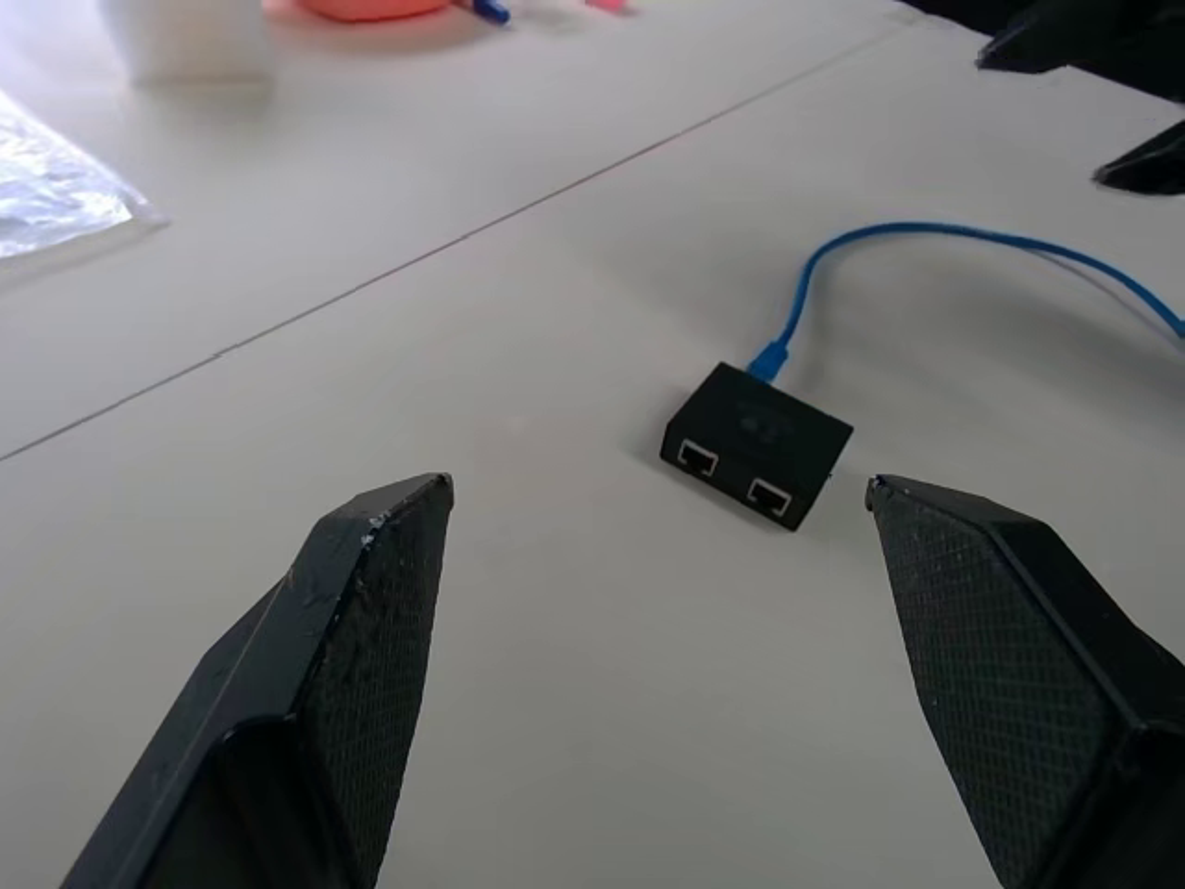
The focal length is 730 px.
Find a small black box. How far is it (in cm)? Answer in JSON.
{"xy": [743, 436], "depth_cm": 23.6}
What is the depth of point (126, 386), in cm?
24.5
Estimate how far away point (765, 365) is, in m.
0.275
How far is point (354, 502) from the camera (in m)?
0.088
